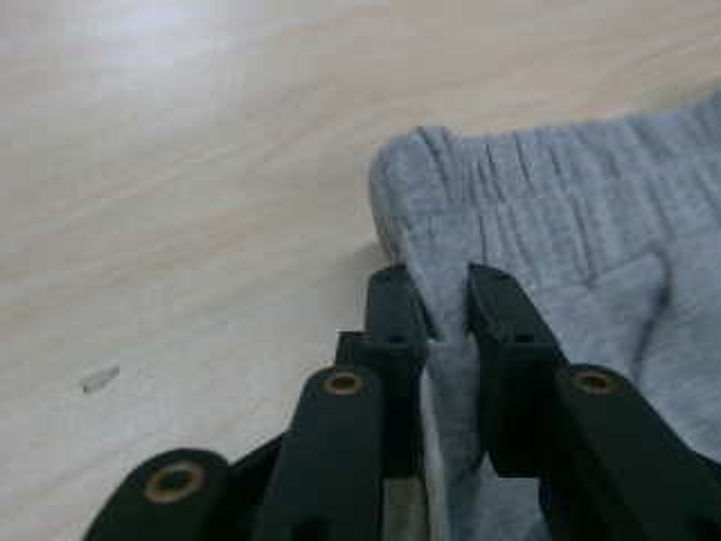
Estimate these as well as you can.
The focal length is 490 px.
As far as I can tell, the surface at x=426, y=43 is 6.7 inches from the camera.
In this photo, of the surface at x=228, y=296 and the surface at x=632, y=21, the more distant one is the surface at x=632, y=21.
The image puts the surface at x=438, y=366 at a depth of 3.5 inches.
The actual distance between the surface at x=228, y=296 and the surface at x=426, y=43 is close to 4.4 inches.
From the surface at x=517, y=143 to the surface at x=66, y=50 it is 5.6 inches.
distance from the surface at x=438, y=366 to the surface at x=632, y=21 is roughly 6.8 inches
